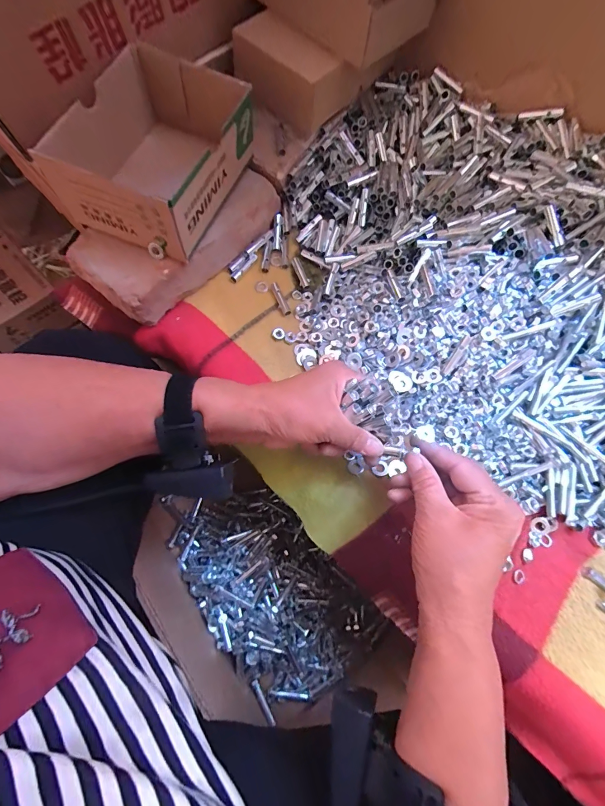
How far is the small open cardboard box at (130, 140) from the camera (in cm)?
37.2
